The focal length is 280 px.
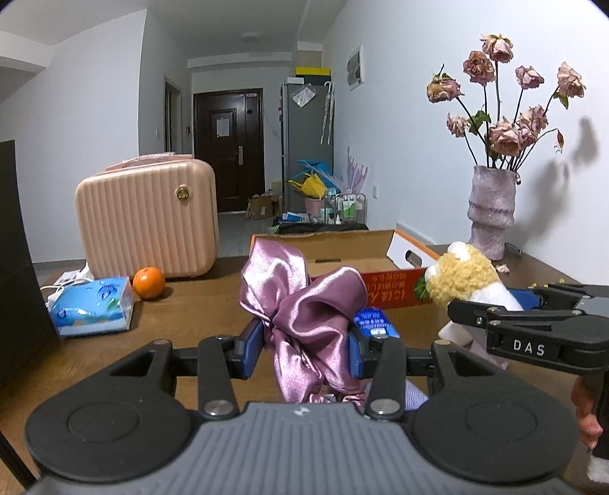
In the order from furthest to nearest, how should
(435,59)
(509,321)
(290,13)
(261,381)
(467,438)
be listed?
(290,13)
(435,59)
(261,381)
(509,321)
(467,438)

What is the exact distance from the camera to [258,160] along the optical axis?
15.050ft

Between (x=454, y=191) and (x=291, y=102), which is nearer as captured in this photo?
(x=454, y=191)

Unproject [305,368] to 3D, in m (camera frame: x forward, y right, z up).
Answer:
(0.121, 0.001, -0.051)

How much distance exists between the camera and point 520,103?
0.588m

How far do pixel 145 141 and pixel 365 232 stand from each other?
268.6 cm

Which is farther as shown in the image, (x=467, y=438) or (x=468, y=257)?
(x=468, y=257)

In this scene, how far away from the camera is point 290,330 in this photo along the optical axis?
0.125m

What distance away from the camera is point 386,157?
5.612 feet

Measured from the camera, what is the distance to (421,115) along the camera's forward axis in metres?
1.236

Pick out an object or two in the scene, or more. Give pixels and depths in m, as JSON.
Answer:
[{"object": "grey fridge", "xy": [308, 145], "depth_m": 2.942}, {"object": "ceiling lamp", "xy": [250, 37], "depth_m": 3.054}]

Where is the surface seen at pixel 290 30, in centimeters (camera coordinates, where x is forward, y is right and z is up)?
(289.3, -16.7, 295.4)

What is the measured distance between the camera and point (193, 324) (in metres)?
0.406

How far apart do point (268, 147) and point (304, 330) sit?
481.2cm

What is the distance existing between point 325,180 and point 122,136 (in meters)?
2.054

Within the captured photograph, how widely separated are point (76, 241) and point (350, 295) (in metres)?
3.364

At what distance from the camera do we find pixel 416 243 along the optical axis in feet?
1.789

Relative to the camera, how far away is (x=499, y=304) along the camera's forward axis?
176mm
